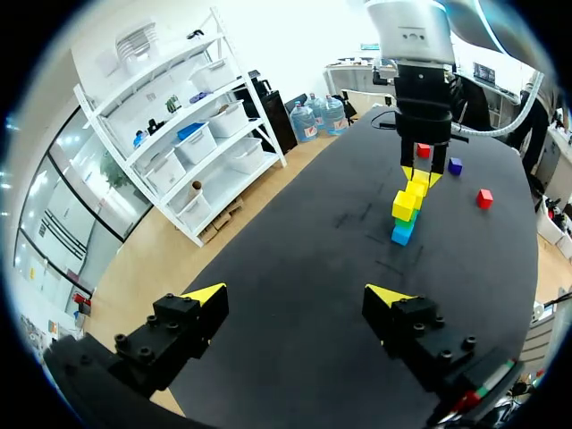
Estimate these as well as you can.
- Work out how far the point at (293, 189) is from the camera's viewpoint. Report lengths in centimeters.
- 46.1 cm.
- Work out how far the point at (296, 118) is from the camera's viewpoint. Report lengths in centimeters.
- 174.3 cm.
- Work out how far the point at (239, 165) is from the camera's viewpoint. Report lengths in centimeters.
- 157.3 cm.
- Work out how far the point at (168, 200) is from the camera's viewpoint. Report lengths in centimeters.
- 111.7 cm.
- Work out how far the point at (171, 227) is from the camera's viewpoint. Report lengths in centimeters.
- 177.2 cm.
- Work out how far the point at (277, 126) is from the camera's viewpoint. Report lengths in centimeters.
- 169.9 cm.
